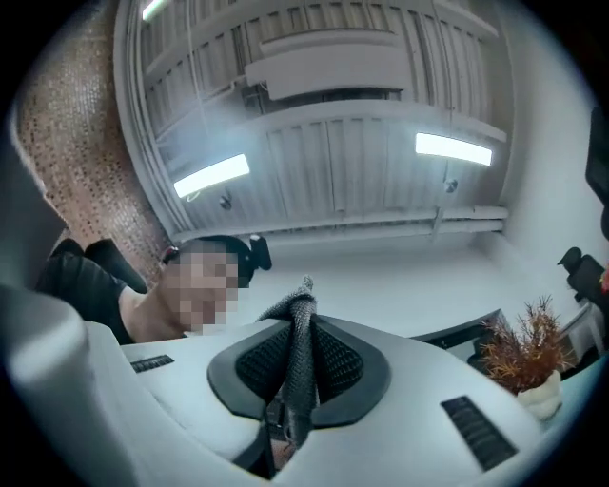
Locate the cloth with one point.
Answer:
(300,366)

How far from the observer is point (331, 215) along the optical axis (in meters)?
1.73

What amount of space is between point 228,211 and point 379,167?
268.0 centimetres

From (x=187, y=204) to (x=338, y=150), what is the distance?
2804 mm

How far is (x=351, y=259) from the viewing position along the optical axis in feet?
7.28

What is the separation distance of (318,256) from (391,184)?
1.63 m

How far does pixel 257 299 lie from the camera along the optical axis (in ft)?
6.46

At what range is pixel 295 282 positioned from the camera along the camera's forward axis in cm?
208.4

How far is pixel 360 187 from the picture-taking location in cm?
200.4

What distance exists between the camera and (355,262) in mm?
2144

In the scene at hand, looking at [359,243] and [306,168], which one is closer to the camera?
[306,168]

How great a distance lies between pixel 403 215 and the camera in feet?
4.98

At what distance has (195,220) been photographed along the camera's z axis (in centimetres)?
252.1

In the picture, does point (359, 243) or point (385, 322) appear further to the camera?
point (359, 243)

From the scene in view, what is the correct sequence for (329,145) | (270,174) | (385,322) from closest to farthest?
(385,322) < (329,145) < (270,174)

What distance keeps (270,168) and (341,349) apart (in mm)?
2355

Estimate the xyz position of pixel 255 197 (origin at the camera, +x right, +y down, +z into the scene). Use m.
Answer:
(-0.813, -0.799, 2.343)

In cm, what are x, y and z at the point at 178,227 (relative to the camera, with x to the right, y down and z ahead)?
(-250.8, -32.4, 236.7)
